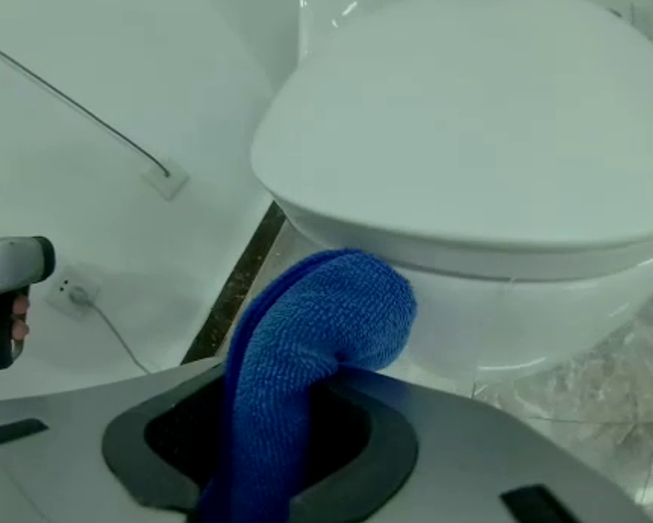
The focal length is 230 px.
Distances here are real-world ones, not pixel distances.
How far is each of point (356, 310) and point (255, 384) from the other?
4.6 cm

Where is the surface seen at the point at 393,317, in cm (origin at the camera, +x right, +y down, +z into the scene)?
(2.9, 2.4, 9.9)

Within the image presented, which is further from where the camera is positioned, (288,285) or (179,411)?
(288,285)

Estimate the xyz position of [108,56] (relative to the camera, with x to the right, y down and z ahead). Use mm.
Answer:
(-472, -487, 253)

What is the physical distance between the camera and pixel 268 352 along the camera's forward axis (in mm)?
74

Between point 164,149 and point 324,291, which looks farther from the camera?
point 164,149

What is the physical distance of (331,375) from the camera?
0.082 meters

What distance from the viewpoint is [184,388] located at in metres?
0.063

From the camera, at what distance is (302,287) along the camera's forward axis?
0.089 m

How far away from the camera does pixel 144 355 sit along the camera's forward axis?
42.1 cm

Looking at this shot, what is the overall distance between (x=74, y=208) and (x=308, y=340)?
546 millimetres

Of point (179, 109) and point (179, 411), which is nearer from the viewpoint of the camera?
point (179, 411)

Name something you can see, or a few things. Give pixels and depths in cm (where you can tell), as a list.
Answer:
- toilet (491,140)
- cloth (311,319): 8.2 cm

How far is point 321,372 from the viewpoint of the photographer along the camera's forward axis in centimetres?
7.9

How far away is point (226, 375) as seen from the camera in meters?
0.077

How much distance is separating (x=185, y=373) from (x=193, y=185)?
582 millimetres

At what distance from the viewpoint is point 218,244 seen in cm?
59.6

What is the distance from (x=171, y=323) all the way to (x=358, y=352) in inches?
22.52
